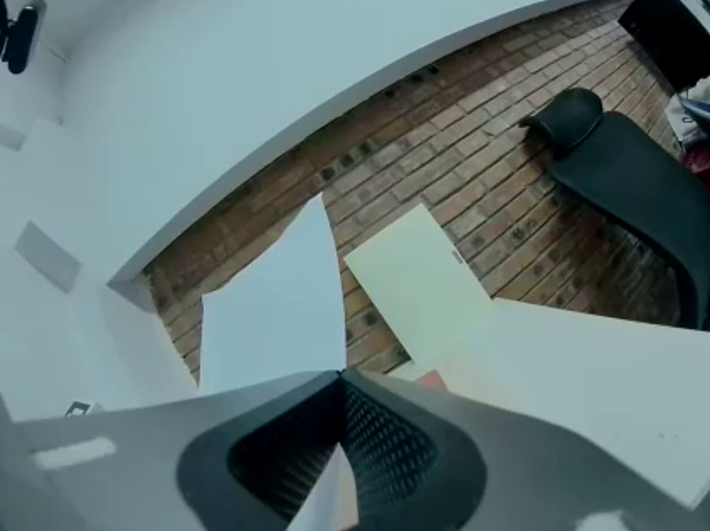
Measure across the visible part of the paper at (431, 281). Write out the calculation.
Real span ≈ 23.0 cm
Edges: (383, 315), (462, 260)
Span in the image = √((462 - 383)² + (315 - 260)²) = 96 px
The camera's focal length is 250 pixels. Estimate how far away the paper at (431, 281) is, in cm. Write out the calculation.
Depth = focal length · real span / span in the image = 250 · 23.0 / 96 = 59.9 cm
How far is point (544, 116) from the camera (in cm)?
52.9
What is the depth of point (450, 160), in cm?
68.7
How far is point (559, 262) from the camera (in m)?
0.604
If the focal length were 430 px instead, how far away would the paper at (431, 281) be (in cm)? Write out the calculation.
Depth = focal length · real span / span in the image = 430 · 23.0 / 96 = 103.0 cm
